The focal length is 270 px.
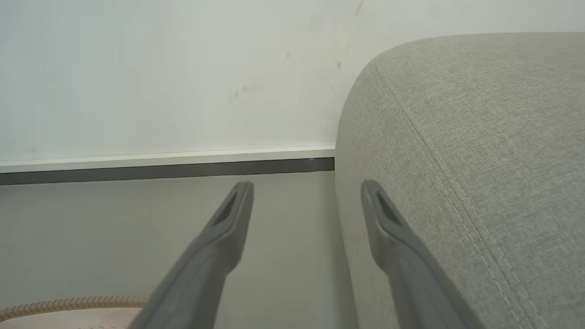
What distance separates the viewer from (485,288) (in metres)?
0.11

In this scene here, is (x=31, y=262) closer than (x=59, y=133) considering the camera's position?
Yes

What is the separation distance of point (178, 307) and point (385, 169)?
18.7 centimetres

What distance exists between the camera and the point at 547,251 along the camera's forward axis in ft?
0.34

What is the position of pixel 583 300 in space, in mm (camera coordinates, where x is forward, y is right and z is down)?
(86, 113, 53)

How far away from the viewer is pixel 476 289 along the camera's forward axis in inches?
4.57

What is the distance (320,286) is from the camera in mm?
435

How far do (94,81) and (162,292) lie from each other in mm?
599

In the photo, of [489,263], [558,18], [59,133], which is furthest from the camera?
[59,133]

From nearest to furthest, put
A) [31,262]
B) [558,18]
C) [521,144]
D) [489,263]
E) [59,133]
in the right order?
[489,263]
[521,144]
[558,18]
[31,262]
[59,133]

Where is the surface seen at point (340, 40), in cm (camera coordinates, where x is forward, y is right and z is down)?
(46.4, 8.1, -21.0)

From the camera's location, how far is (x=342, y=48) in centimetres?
47.0

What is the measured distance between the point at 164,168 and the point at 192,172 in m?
0.07

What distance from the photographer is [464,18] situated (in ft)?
1.41

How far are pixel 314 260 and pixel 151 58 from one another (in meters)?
0.46

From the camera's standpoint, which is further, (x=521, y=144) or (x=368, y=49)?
(x=368, y=49)

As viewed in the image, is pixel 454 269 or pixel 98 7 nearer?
pixel 454 269

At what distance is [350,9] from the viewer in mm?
434

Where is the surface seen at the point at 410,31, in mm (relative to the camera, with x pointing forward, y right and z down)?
(448, 199, -225)

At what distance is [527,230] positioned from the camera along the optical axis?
11.3cm

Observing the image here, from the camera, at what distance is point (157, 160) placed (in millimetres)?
623

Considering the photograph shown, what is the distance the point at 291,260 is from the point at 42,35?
1.884ft

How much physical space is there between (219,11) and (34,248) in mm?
567
